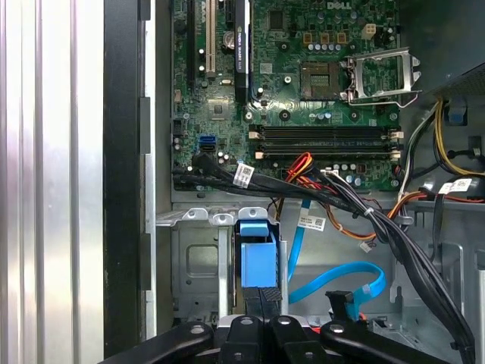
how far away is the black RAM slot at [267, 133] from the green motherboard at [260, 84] 0.057 meters
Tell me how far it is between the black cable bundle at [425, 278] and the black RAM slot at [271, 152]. 0.171 meters
